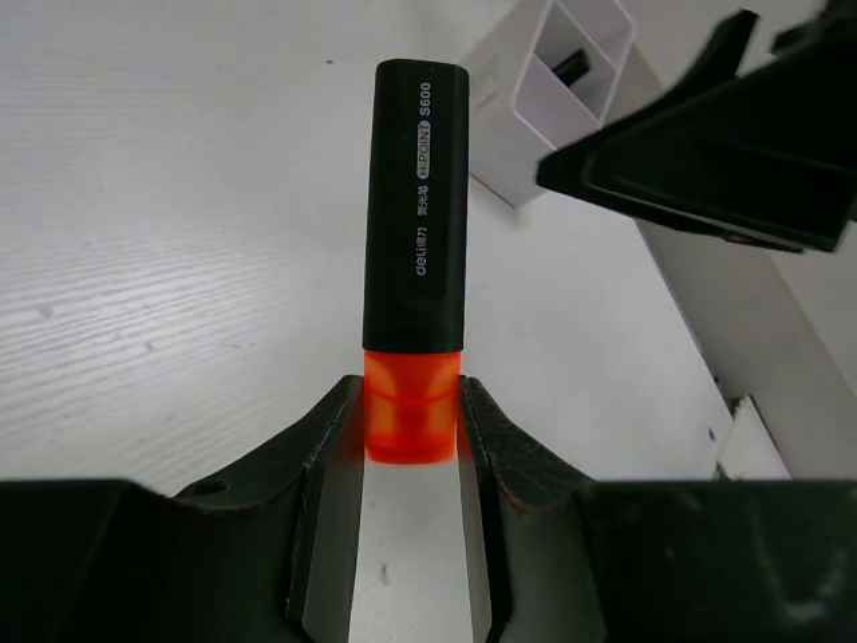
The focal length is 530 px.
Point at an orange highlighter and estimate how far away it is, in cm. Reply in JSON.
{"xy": [418, 166], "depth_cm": 13.1}
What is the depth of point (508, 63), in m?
0.423
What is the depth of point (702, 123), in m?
0.168
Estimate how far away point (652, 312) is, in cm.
62.4
